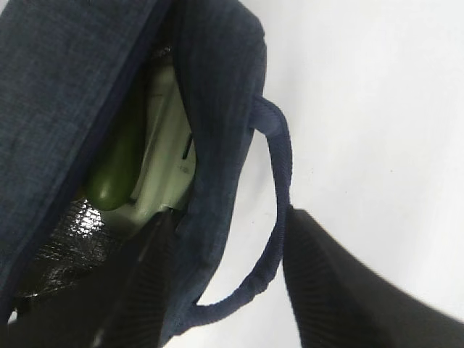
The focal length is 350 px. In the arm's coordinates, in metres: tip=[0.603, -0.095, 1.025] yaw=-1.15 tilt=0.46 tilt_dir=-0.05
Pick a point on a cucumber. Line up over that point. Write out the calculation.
Cucumber: pixel (113, 173)
Spot straight below the gripper: (188, 196)
Offset right in the image: about -0.047 m
Offset up in the image: about 0.015 m
Image right, in the arm's axes = (cos(yaw), sin(yaw)) = (cos(-1.15), sin(-1.15)) = (0.408, -0.913)
Image up, in the arm's axes = (-sin(yaw), cos(yaw)) = (0.913, 0.408)
Move = offset right * image right + offset up * image up = -0.047 * (0.408, -0.913) + 0.015 * (0.913, 0.408) = (-0.005, 0.049) m
New position = tip + move = (0.603, -0.095) + (-0.005, 0.049) = (0.598, -0.046) m
Length of the move = sqrt((-0.005)^2 + 0.049^2) = 0.049 m
Lined up already (within 0.02 m)? 0.049 >= 0.02, so no
